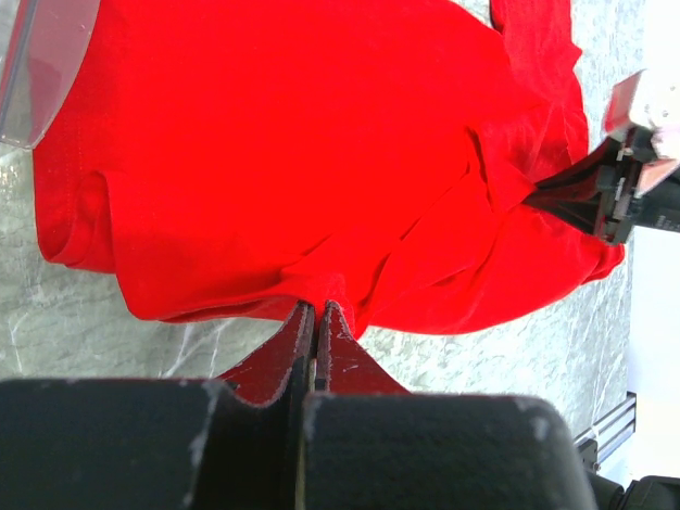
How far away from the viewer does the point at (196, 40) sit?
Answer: 0.235m
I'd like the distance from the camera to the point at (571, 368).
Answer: 0.574m
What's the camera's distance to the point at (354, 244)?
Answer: 0.297m
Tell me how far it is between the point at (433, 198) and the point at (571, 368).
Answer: 0.382m
